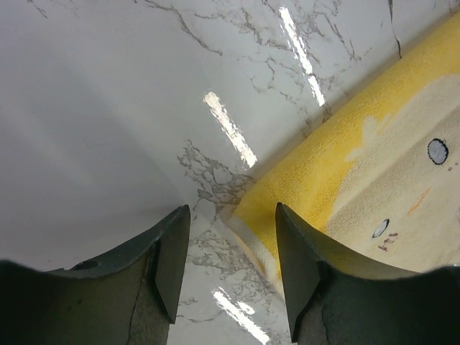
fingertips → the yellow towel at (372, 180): 4.4 inches
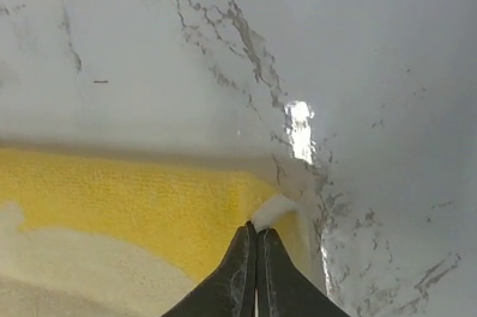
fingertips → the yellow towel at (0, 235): 5.6 inches
